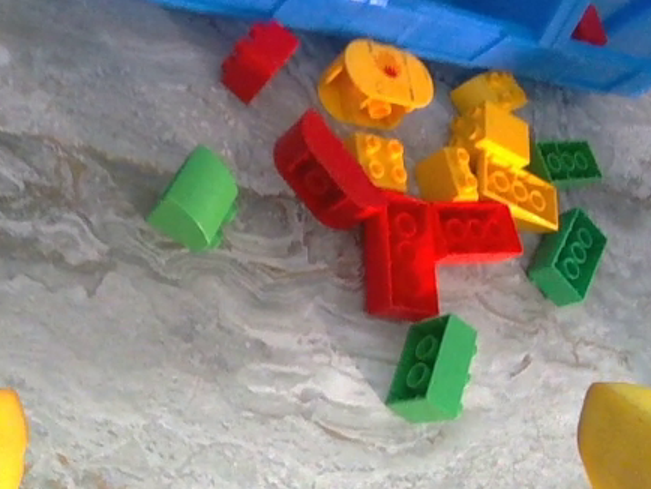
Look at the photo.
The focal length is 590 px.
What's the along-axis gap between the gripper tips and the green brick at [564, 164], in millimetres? 316
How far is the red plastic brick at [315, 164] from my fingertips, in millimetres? 212
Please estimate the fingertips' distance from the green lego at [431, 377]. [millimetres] 205
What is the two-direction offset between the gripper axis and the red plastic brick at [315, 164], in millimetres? right by 9, down by 41
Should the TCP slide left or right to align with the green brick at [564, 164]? right
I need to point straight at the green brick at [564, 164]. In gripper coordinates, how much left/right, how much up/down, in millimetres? right by 188, down by 84
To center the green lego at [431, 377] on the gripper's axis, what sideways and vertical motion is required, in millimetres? right by 64, down by 126
